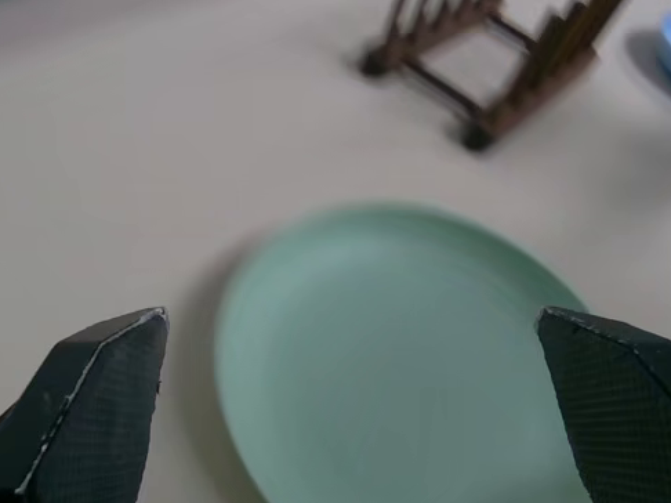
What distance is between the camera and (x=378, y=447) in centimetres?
21.5

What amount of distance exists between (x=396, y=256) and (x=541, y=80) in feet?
0.73

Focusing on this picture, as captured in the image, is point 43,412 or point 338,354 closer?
point 43,412

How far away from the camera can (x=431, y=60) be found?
451mm

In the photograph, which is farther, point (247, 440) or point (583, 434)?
point (247, 440)

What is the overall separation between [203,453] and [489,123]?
0.29 m

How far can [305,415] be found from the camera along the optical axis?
0.21 metres

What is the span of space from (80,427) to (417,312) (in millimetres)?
218

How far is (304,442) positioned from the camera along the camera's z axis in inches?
8.10

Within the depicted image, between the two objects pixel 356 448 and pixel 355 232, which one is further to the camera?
pixel 355 232

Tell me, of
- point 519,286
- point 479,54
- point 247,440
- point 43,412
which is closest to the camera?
point 43,412

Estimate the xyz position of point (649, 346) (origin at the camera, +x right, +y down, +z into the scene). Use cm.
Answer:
(4.4, 1.3, 7.8)

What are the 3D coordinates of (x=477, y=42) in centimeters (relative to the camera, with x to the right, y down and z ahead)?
(12.3, -18.2, 49.2)

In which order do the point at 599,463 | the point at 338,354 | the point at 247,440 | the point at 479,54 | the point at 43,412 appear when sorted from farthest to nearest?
1. the point at 479,54
2. the point at 338,354
3. the point at 247,440
4. the point at 599,463
5. the point at 43,412

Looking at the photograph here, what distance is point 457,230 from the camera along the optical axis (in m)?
0.30

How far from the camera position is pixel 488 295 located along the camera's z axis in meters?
0.29

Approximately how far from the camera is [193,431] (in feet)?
0.65

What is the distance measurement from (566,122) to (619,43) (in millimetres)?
202

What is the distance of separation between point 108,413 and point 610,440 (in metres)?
0.07

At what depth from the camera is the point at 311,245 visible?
26.3 cm

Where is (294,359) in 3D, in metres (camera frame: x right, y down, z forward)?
(-0.018, 0.047, 0.229)

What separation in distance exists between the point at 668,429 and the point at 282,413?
16.1 cm

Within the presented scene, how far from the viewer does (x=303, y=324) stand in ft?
0.80
